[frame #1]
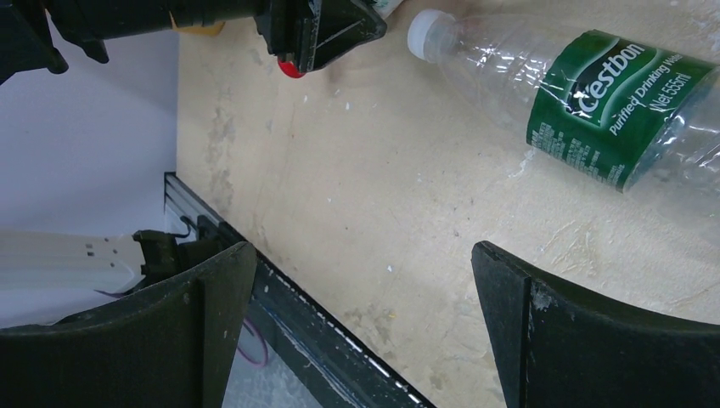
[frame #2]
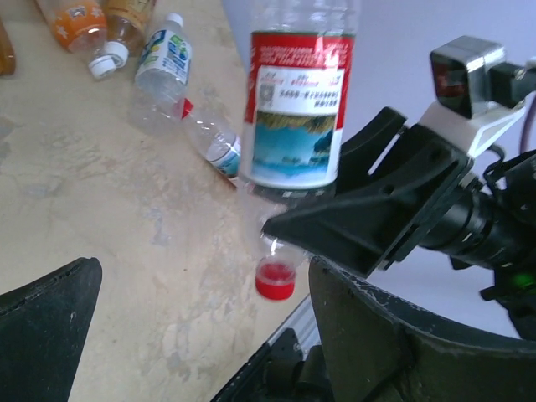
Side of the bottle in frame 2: left.
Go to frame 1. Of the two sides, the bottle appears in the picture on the right.
